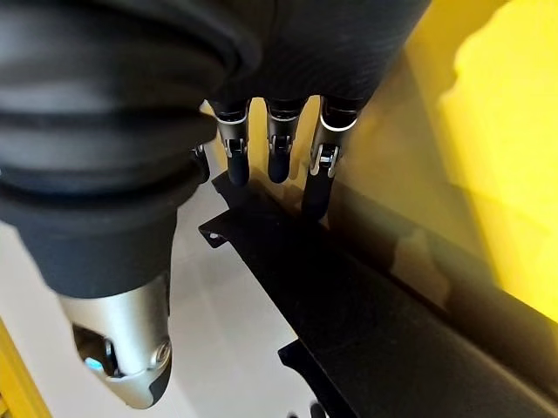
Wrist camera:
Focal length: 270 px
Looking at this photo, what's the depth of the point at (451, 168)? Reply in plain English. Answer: Its depth is about 96 millimetres.
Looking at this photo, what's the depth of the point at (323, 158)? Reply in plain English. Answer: Its depth is about 137 millimetres.
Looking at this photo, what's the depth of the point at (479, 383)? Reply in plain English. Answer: Its depth is about 90 millimetres.
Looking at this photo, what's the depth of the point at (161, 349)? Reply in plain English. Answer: Its depth is about 89 millimetres.
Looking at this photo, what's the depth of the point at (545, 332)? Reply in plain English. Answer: Its depth is about 87 millimetres.
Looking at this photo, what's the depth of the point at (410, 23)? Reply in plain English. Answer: Its depth is about 65 millimetres.
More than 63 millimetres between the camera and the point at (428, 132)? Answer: Yep.
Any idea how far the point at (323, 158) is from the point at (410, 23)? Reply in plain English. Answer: My estimate is 74 millimetres.
